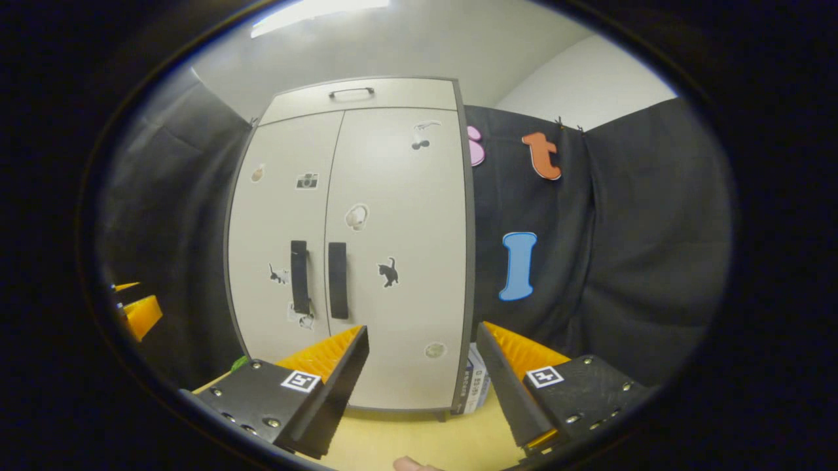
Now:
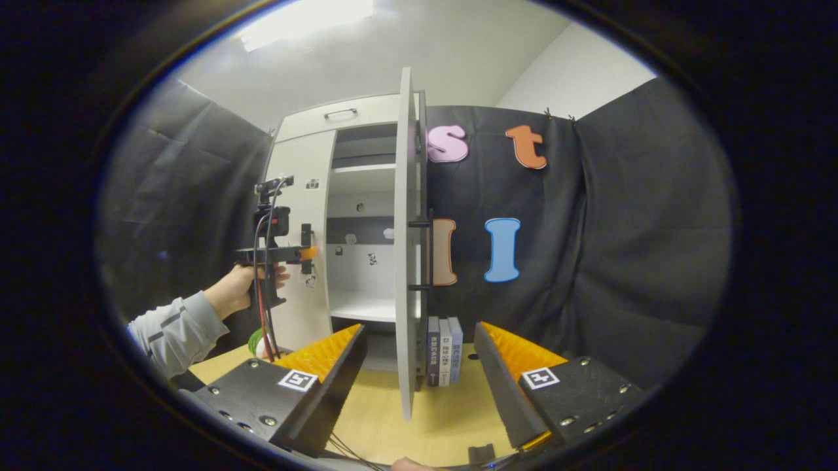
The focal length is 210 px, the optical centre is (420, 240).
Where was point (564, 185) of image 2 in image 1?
[576, 198]
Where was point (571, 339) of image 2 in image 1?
[577, 350]
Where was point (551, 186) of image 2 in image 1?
[564, 199]
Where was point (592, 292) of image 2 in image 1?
[600, 305]
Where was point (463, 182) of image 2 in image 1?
[481, 190]
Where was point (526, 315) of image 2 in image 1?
[537, 330]
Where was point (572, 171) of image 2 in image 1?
[585, 184]
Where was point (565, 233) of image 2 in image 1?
[577, 247]
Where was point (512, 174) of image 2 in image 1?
[528, 185]
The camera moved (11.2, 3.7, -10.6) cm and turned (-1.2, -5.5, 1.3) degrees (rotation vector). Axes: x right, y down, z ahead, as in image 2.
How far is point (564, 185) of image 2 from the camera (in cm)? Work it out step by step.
In image 1: (576, 198)
Lens distortion: too large to triangulate
Depth ≈ 75.1 cm
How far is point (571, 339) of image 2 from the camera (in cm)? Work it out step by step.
In image 1: (577, 350)
Lens distortion: too large to triangulate
Depth ≈ 73.2 cm
